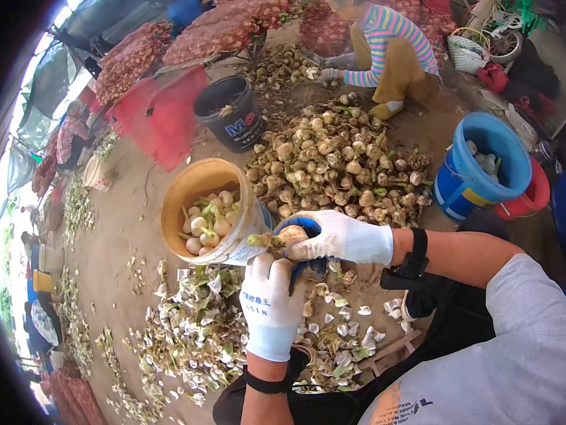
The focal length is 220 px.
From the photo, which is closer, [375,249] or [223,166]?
[375,249]

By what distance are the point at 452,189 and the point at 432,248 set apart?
585 mm

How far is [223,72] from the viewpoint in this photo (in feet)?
5.558

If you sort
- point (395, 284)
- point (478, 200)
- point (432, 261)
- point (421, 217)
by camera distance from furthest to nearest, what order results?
point (421, 217) → point (478, 200) → point (395, 284) → point (432, 261)

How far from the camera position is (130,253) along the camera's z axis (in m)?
1.209

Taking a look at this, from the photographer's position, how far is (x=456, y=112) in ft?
3.199

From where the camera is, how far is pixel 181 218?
73.9 cm

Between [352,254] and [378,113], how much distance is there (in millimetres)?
951

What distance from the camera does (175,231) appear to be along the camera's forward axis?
0.687 metres

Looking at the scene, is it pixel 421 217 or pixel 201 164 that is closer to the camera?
pixel 201 164

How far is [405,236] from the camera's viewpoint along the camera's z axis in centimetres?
25.7

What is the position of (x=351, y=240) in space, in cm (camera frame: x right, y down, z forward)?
(8.9, 3.6, 27.3)

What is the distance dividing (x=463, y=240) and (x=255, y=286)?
29.1cm

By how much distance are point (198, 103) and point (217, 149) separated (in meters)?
0.345

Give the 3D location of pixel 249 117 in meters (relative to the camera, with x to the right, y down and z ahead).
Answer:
(-0.168, -0.443, 0.956)

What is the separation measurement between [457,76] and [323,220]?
1702 mm

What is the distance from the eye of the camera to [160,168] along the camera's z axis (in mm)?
1343

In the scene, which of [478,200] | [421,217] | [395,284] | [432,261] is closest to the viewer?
[432,261]

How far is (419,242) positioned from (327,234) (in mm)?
128

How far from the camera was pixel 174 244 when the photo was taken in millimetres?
617

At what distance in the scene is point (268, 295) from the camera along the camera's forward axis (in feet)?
0.829

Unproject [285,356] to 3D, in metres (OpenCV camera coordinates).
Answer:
(-0.004, 0.199, 0.259)

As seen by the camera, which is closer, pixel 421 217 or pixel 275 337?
pixel 275 337
